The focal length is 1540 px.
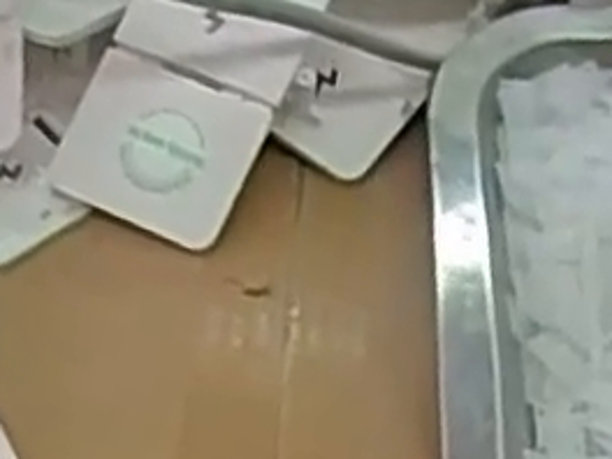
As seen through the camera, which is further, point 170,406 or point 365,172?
point 365,172

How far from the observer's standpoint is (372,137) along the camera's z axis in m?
0.441

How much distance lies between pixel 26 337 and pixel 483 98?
14.1cm

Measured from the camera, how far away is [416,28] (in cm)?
44.3

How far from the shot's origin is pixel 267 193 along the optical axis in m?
0.433

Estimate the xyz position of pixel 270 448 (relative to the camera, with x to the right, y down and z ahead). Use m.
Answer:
(-0.009, 0.054, 0.377)

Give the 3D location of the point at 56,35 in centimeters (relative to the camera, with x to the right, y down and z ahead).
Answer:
(-7.1, -5.5, 43.4)

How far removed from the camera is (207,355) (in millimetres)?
396

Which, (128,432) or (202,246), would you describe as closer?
(128,432)

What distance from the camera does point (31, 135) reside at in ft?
1.448

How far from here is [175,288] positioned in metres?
0.411

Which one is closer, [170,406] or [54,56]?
[170,406]

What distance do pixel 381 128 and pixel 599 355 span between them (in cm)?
9.9

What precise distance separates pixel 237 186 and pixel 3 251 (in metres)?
0.067

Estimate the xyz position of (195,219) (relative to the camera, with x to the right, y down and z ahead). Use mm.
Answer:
(-30, -3, 421)

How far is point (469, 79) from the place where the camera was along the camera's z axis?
43.1 cm

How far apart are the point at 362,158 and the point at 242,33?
4.9 centimetres

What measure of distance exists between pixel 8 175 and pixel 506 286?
0.147m

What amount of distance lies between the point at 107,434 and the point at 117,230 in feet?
0.224

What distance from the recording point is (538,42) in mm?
440

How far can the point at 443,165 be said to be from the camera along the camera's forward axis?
1.342 feet
